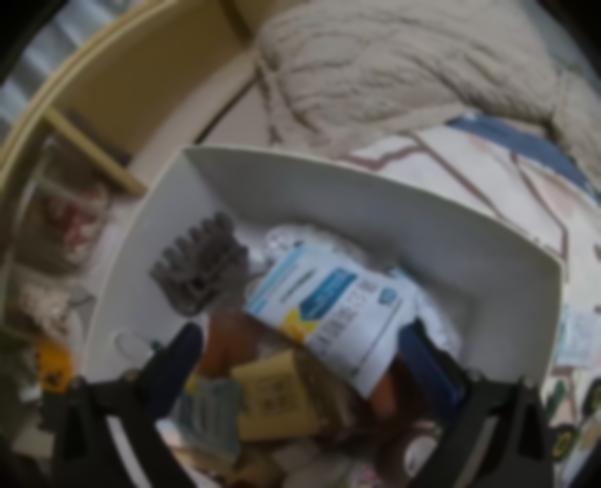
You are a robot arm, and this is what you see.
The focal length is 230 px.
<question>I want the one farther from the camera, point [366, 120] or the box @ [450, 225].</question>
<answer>Point [366, 120].</answer>
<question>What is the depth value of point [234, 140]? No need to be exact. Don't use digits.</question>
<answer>Three hundred thirty-one millimetres.</answer>
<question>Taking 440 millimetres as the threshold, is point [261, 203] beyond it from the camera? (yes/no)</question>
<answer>No.</answer>
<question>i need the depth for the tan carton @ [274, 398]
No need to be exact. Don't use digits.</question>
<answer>One hundred fourteen millimetres.</answer>
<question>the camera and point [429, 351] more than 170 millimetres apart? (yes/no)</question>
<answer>No.</answer>
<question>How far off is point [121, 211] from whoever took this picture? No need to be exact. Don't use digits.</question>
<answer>Three hundred twenty-six millimetres.</answer>
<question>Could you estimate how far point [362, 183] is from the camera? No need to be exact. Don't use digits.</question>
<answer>One hundred nine millimetres.</answer>
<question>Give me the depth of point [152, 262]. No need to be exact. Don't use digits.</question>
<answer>One hundred fifty-four millimetres.</answer>
